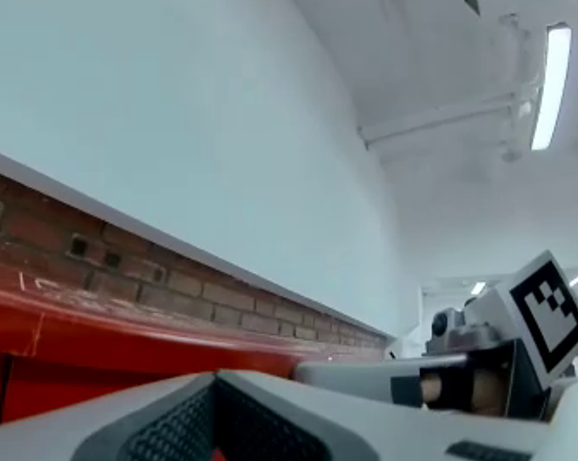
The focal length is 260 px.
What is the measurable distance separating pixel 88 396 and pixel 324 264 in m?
0.991

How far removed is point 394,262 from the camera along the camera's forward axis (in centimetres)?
281.3

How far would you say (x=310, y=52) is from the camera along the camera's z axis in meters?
1.346

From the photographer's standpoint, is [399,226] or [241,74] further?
[399,226]

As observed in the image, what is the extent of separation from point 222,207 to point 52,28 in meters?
0.479

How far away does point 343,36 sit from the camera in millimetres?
1620

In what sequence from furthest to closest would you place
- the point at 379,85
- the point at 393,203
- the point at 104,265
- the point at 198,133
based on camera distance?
the point at 393,203
the point at 379,85
the point at 198,133
the point at 104,265

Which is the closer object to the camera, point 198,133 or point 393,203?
point 198,133

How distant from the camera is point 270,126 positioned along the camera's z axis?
31.71 inches

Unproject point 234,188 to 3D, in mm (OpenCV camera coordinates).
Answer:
(-126, -102, 606)

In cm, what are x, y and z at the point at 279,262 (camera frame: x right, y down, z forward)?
(-2.6, 9.1, 74.9)

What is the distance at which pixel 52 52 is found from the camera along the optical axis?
25.0 centimetres

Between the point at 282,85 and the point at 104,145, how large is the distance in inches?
31.14

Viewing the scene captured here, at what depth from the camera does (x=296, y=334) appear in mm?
1078

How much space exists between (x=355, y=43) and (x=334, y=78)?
31.8 cm

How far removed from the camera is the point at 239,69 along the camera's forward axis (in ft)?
2.291

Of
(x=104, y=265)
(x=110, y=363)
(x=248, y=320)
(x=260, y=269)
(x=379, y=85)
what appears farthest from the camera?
(x=379, y=85)

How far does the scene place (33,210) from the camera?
0.311m

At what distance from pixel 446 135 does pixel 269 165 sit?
244.9 cm

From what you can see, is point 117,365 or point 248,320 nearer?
point 117,365

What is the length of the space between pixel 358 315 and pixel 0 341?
1.535 m

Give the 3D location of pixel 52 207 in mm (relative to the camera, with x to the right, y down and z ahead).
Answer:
(-420, -49, 343)

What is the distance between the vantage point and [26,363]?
0.215 feet
